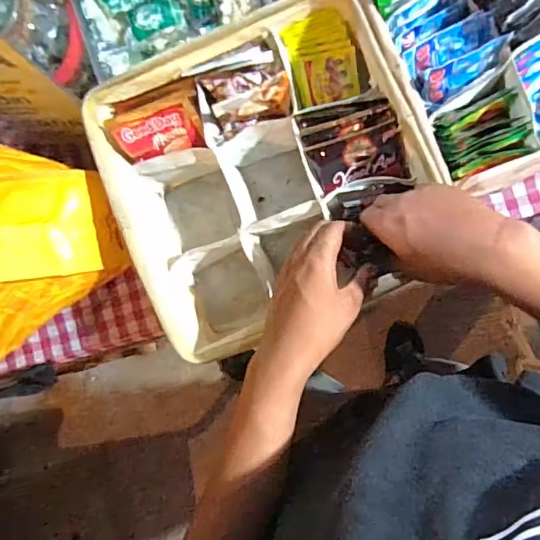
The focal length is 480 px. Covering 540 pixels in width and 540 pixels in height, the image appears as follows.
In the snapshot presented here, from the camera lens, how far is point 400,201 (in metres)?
0.379

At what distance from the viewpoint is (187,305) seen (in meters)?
0.503

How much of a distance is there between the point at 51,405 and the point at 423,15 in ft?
4.754

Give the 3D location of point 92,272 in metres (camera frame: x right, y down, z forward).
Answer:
(-0.176, 0.002, 0.511)

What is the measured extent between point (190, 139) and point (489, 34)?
11.71 inches

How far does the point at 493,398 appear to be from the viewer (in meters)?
0.392

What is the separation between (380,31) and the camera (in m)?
0.414

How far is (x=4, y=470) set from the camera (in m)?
1.394

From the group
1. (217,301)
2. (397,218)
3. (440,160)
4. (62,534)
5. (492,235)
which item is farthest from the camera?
(62,534)

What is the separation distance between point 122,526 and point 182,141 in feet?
4.292

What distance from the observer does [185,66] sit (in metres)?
0.472

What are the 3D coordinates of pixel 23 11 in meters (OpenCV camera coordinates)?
(-0.230, -0.245, 0.478)

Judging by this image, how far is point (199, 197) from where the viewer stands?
571mm

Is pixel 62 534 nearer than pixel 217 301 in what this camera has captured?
No

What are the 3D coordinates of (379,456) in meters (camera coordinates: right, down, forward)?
(0.072, 0.120, 0.312)

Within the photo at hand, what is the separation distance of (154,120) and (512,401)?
1.361 ft

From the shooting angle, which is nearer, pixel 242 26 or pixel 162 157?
pixel 242 26

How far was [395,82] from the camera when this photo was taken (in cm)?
41.1

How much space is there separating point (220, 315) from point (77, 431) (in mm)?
1139

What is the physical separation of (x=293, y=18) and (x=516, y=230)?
0.292 metres

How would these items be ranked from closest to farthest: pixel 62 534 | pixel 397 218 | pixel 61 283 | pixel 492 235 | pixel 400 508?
pixel 400 508 < pixel 492 235 < pixel 397 218 < pixel 61 283 < pixel 62 534

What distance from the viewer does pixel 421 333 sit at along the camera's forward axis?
4.203 ft
